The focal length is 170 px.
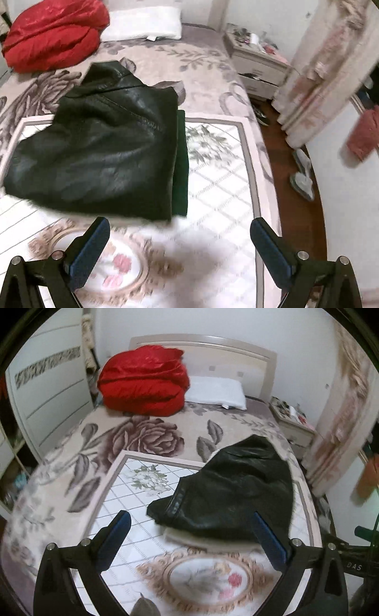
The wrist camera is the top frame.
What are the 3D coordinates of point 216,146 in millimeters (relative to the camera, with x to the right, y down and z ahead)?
(91, -25, 560)

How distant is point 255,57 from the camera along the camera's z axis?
3.505ft

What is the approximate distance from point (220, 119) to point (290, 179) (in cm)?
89.2

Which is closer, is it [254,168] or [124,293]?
[124,293]

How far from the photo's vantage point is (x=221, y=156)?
544mm

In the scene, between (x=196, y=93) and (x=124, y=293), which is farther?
(x=196, y=93)

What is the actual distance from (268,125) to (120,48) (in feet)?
4.181

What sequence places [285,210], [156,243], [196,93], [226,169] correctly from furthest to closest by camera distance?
1. [285,210]
2. [196,93]
3. [226,169]
4. [156,243]

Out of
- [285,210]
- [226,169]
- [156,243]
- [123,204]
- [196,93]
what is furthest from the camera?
[285,210]

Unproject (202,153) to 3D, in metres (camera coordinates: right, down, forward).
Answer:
(0.040, -0.001, 0.535)

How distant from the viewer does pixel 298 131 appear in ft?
3.635

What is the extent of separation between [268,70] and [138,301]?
151.0 cm

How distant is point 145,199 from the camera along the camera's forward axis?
0.973 ft

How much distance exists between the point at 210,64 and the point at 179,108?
1.394ft

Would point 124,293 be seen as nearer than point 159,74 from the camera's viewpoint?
Yes

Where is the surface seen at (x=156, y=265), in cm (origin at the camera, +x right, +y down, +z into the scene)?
(-7.9, 27.4, 35.0)

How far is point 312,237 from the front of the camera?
3.060 ft

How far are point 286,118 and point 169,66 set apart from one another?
1028mm

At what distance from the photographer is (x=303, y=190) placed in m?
1.057

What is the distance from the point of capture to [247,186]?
510mm

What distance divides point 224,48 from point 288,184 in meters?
1.082

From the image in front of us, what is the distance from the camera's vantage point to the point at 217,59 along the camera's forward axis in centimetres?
88.7

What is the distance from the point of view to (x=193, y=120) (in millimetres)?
597
